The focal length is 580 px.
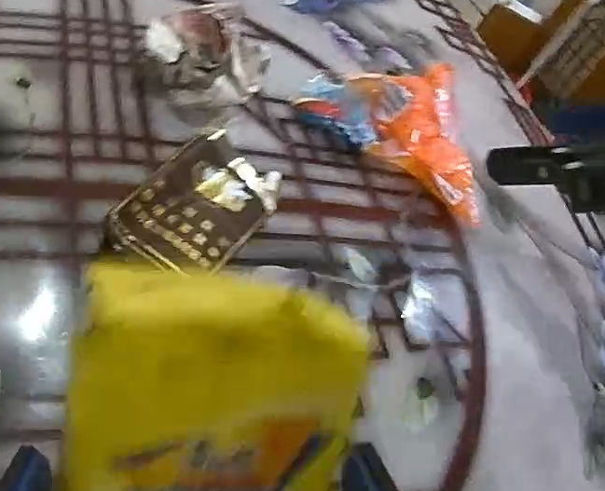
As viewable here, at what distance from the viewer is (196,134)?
1.017 ft

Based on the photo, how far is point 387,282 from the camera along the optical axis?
31.1 cm

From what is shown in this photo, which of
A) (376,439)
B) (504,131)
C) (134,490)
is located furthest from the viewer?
(504,131)

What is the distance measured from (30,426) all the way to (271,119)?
0.762 ft

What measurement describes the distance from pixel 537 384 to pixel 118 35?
0.337 m

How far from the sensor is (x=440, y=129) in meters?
0.358

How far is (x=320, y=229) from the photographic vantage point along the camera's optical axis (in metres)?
0.310

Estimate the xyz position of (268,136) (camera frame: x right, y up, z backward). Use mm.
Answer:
(-19, 65, -336)

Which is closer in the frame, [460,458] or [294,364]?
[294,364]

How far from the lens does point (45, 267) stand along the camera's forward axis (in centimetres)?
22.1

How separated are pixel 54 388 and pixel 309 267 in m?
0.141

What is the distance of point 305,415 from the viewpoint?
0.351ft

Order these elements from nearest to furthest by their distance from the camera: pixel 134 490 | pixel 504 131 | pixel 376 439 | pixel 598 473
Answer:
pixel 134 490 → pixel 376 439 → pixel 598 473 → pixel 504 131

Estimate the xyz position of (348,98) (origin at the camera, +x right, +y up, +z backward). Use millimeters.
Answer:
(30, 90, -345)

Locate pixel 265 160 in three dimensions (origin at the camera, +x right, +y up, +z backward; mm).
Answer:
(-20, 48, -322)

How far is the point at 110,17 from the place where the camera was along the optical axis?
34.4 cm

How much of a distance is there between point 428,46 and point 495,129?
0.112m

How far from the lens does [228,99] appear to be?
0.290 metres

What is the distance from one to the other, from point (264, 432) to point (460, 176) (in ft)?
0.969

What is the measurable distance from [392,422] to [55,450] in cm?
15.3

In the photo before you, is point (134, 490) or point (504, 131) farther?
point (504, 131)

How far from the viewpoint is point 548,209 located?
46.2 cm

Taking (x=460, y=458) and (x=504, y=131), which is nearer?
(x=460, y=458)
